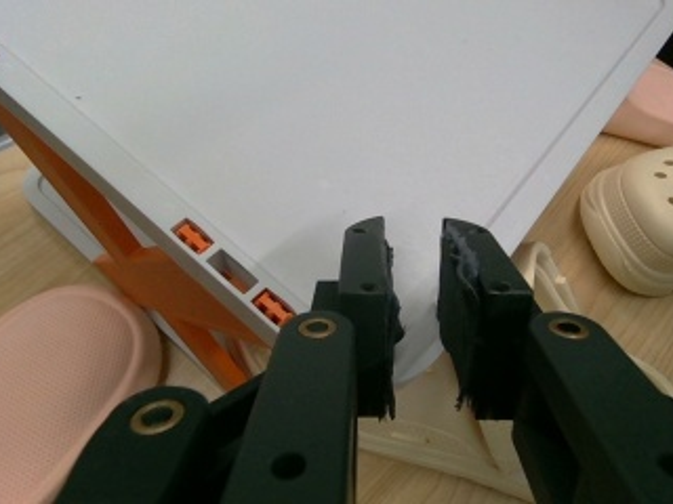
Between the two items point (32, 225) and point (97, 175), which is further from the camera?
point (32, 225)

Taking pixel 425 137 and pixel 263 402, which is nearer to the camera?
pixel 263 402

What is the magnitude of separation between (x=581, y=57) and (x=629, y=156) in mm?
285

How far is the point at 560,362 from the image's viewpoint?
6.4cm

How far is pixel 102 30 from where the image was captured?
0.137 meters

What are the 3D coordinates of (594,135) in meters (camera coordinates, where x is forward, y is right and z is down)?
(0.146, 0.086, -0.039)

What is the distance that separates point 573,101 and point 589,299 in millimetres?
207

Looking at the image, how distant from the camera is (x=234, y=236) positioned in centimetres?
11.3

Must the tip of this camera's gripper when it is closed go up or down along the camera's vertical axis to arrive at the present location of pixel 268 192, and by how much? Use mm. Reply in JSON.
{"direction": "up", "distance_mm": 22}

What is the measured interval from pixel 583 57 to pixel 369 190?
0.361ft

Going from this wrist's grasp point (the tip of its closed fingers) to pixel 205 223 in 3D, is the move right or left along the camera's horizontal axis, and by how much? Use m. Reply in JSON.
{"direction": "left", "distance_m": 0.049}

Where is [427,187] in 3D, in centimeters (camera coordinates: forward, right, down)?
(12.8, 2.6, -1.8)

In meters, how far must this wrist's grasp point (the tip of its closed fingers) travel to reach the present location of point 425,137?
0.049

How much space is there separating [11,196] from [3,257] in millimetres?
45

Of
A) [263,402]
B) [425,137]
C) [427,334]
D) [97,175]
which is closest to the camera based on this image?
[263,402]

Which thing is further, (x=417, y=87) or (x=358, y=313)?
(x=417, y=87)

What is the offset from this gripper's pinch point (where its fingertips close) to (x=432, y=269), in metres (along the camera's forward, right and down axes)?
(-0.011, 0.003, -0.002)

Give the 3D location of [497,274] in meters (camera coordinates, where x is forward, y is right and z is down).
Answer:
(0.078, 0.028, 0.004)

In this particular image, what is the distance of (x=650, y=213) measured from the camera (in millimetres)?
281

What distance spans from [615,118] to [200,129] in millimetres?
389

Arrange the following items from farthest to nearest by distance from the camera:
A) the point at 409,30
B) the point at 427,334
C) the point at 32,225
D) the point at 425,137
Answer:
the point at 32,225 > the point at 409,30 > the point at 425,137 > the point at 427,334

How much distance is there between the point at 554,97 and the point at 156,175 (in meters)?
0.131

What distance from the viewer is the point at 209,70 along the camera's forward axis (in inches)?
5.35

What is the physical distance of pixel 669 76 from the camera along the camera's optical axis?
15.70 inches

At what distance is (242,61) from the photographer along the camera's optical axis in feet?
0.457

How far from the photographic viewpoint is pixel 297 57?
14.3 centimetres

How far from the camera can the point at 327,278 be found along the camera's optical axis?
0.360 feet
